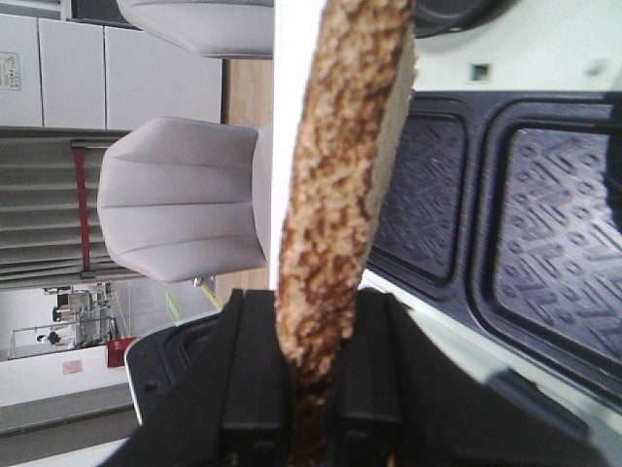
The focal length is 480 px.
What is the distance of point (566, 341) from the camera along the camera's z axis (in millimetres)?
241

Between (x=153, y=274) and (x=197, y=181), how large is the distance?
31.9cm

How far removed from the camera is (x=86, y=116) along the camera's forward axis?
2.78 m

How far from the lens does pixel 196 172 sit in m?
1.50

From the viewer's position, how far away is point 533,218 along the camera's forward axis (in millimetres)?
254

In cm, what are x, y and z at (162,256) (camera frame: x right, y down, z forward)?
(-44.3, 13.2, 142.3)

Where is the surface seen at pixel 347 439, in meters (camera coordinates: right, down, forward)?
(0.006, 0.038, 0.080)

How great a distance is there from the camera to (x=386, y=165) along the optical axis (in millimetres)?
92

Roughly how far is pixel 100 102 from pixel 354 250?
9.967ft

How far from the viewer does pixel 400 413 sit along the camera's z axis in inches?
3.16

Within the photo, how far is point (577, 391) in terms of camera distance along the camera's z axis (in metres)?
0.23

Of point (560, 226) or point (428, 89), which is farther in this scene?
point (428, 89)

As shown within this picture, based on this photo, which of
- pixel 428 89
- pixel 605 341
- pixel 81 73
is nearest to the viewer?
pixel 605 341

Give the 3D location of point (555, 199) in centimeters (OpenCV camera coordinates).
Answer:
(12.3, -0.6, 24.2)

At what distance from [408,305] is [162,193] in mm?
1272

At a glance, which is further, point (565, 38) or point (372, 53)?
point (565, 38)

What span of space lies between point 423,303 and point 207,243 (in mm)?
1224

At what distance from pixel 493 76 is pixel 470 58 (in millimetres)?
20

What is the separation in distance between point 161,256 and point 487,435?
1.44m

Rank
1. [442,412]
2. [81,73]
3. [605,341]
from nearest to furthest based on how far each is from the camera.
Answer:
[442,412] → [605,341] → [81,73]

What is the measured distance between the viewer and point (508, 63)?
256 mm

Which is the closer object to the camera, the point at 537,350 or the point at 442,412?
the point at 442,412

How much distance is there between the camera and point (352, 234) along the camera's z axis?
0.09m
